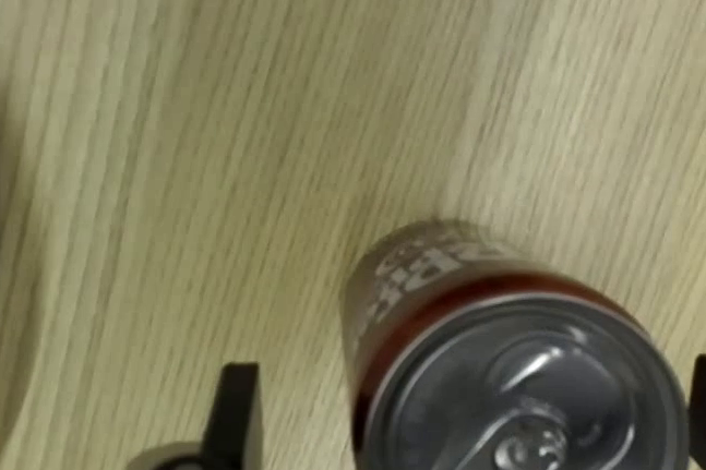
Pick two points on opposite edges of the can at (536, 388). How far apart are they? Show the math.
True span ≈ 5.4 cm
Edge pixels: (352, 403), (674, 377)
Span in the image = √((674 − 352)² + (403 − 377)²) = 323 px
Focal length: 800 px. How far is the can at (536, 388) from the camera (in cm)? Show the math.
Depth = focal length × true span / span in the image = 800 × 5.4 / 323 = 13.4 cm
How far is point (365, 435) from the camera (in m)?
0.134
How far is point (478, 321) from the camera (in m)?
0.128
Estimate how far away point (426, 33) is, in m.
0.218
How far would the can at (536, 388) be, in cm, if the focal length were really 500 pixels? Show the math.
Depth = focal length × true span / span in the image = 500 × 5.4 / 323 = 8.4 cm
